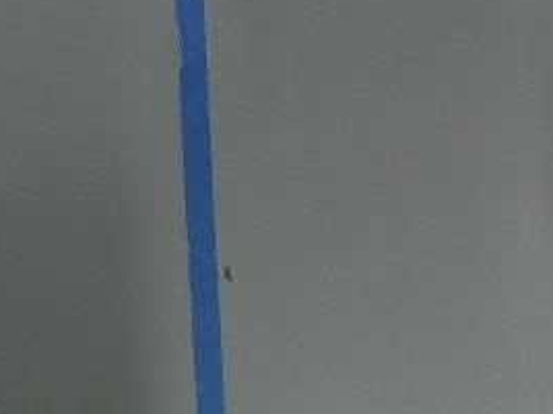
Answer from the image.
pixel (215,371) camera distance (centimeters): 34
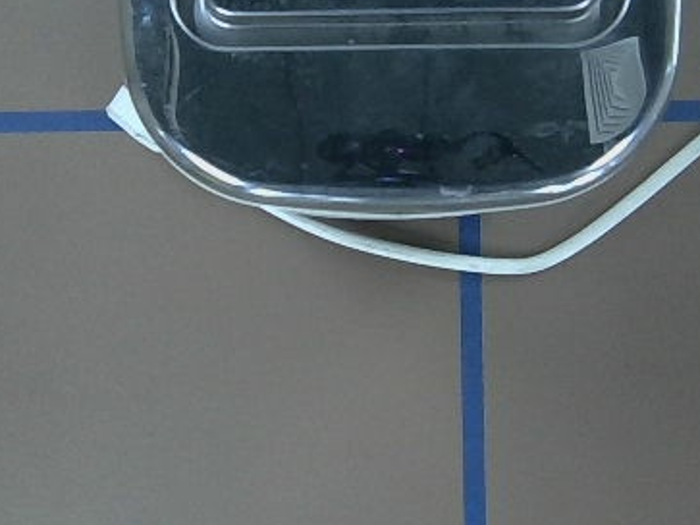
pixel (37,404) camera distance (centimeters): 42
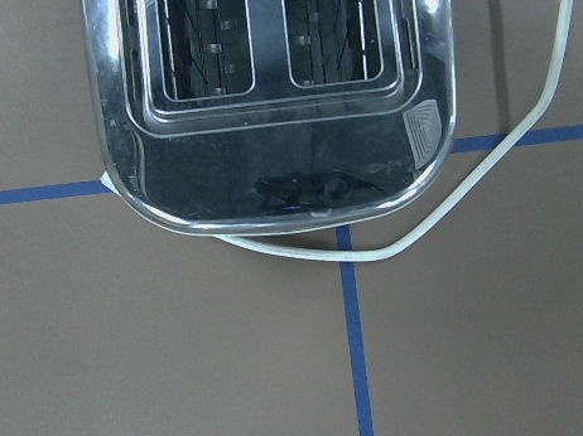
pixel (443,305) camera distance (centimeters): 42
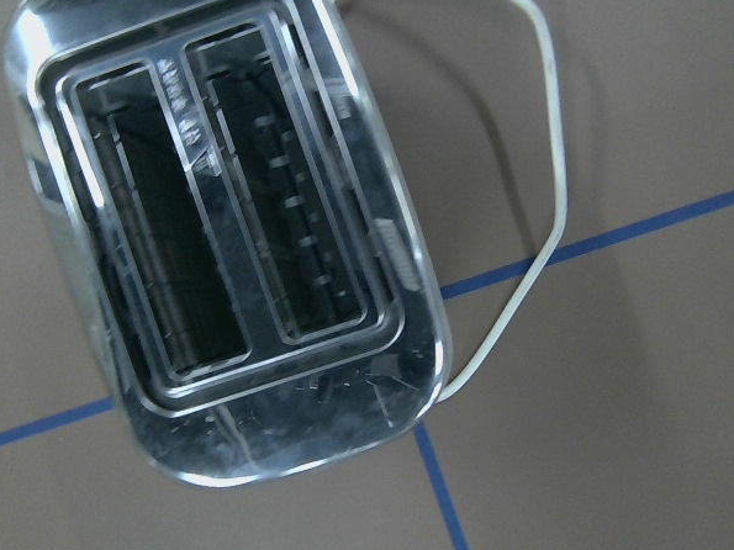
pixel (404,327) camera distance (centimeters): 24
